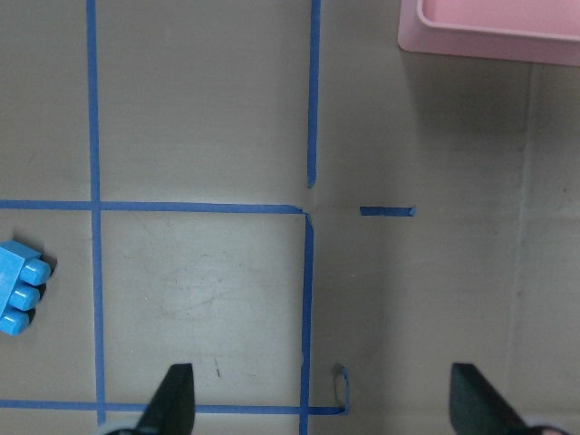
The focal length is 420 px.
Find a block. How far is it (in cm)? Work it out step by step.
Pixel: (23, 269)
Opposite edges: (25, 246), (25, 328)
Apparent size = 328 − 246 = 82 px
True size ≈ 9.3 cm
Distance from the camera = focal length × true size / apparent size = 420 × 9.3 / 82 = 47.6 cm
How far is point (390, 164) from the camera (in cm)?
46.8
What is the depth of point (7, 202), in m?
0.472
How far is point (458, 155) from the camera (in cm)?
46.7
